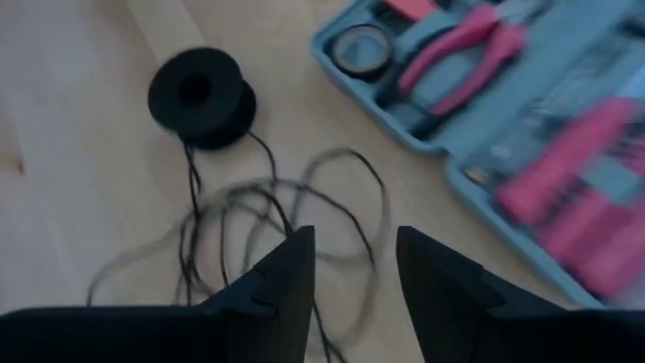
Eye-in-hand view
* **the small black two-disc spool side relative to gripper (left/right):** Left
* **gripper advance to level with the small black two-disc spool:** 13.8 cm
